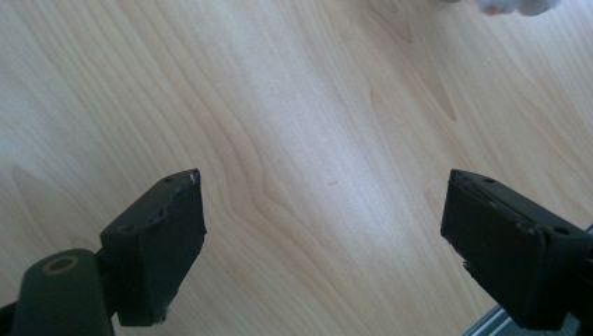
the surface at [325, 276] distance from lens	23 centimeters.
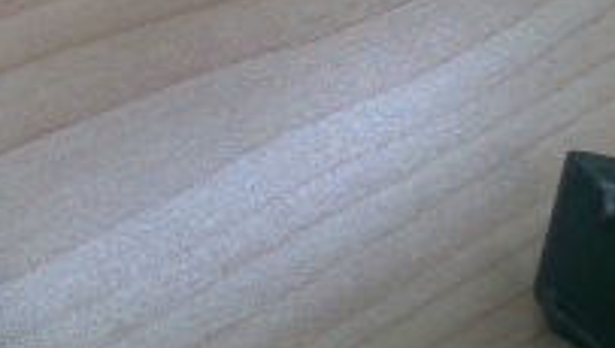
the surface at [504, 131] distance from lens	14 centimeters.
